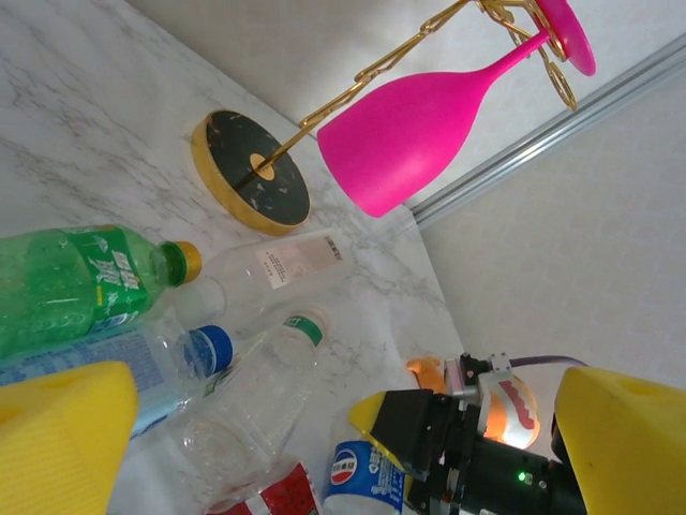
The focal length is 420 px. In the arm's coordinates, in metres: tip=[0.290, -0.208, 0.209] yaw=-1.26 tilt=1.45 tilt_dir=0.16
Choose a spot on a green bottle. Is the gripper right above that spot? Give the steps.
Green bottle: at (64, 291)
Where the gripper would land: below the picture
Offset right in the picture ≈ -0.044 m
Offset up in the picture ≈ 0.086 m
Picture right, in the arm's axes = (cos(yaw), sin(yaw)) = (cos(-1.26), sin(-1.26)) = (0.306, -0.952)
Picture up, in the arm's axes = (-sin(yaw), cos(yaw)) = (0.952, 0.306)
Move = offset right * picture right + offset up * picture up = -0.044 * (0.306, -0.952) + 0.086 * (0.952, 0.306) = (0.068, 0.068) m
Goal = tip + move = (0.290, -0.208) + (0.068, 0.068) = (0.358, -0.140) m
Distance to move = sqrt(0.068^2 + 0.068^2) = 0.096 m
Lined up (within 0.02 m)? 0.096 >= 0.02, so no
